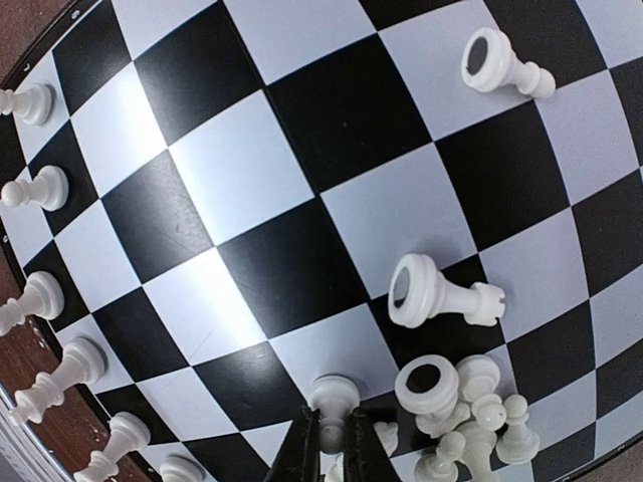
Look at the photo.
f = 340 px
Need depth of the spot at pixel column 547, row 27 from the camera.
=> Looks like 0.068 metres.
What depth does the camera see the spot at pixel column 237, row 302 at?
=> About 0.095 metres from the camera.
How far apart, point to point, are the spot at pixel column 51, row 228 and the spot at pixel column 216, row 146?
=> About 0.077 metres.
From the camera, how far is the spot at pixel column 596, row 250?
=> Looks like 0.081 metres.
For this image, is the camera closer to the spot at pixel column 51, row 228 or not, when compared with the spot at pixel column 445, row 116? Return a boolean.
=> False
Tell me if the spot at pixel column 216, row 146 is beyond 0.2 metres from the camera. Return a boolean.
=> False
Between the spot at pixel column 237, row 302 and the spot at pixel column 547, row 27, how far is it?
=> Roughly 0.119 metres in a straight line.
